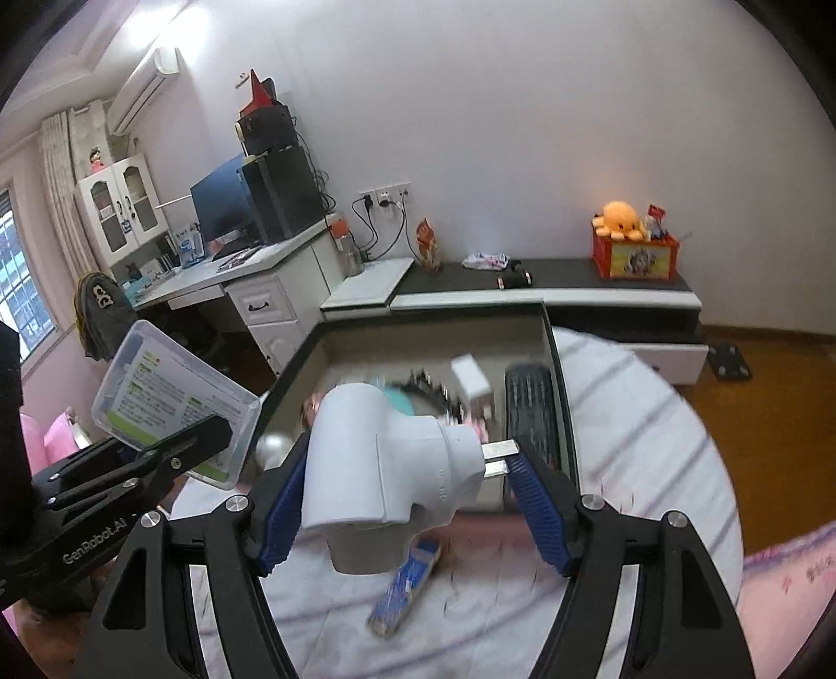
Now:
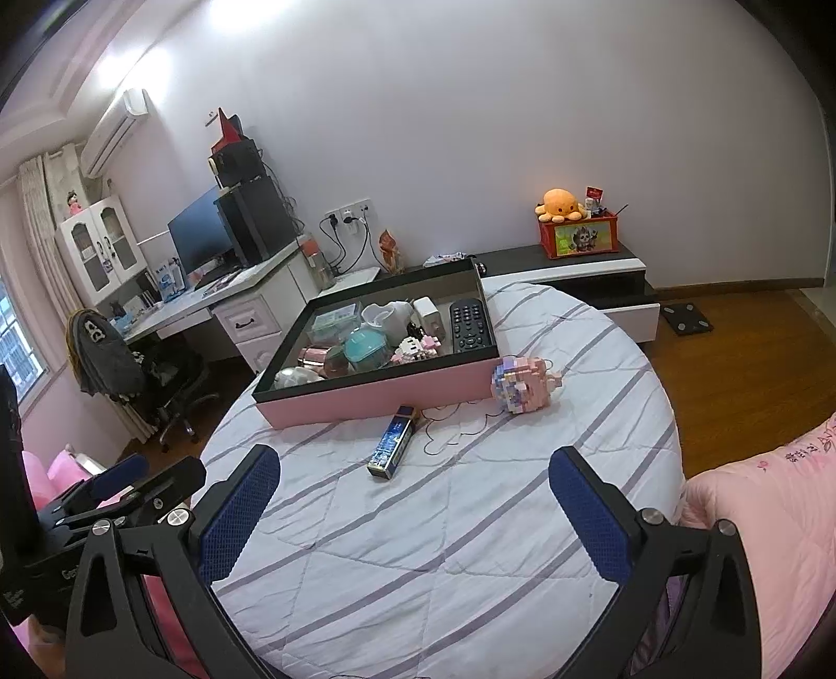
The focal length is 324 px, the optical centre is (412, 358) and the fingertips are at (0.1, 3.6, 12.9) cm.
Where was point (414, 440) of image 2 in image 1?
[432, 587]
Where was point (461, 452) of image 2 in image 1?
[491, 625]
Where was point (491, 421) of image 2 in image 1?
[541, 583]
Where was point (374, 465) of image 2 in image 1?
[376, 621]
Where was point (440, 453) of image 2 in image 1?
[463, 619]
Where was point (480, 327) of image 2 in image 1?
[547, 421]
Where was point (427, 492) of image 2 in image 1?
[438, 667]
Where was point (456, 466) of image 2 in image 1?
[481, 643]
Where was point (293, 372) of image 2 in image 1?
[283, 443]
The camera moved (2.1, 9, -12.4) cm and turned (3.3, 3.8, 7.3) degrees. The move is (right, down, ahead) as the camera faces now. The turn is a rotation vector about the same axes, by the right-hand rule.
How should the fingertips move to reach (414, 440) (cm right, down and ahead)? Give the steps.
In image 1: (432, 587)
Lens distortion: too large to triangulate
Estimated depth: about 29.4 cm
Right of the camera: about 0.2 cm
Down from the camera: about 7.7 cm
From the fingertips = (right, down, depth) - fingertips = (0.2, 7.7, 29.4) - (0.1, 3.6, 12.9) = (0.1, 4.1, 16.5) cm
Between the fingers? no
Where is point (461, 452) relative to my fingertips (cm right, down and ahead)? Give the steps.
In image 1: (491, 625)
Lens distortion: too large to triangulate
Estimated depth: about 26.6 cm
Right of the camera: about 4.2 cm
Down from the camera: about 8.1 cm
From the fingertips = (right, down, depth) - fingertips = (4.2, 8.1, 26.6) - (0.1, 3.6, 12.9) = (4.1, 4.5, 13.7) cm
Between the fingers? no
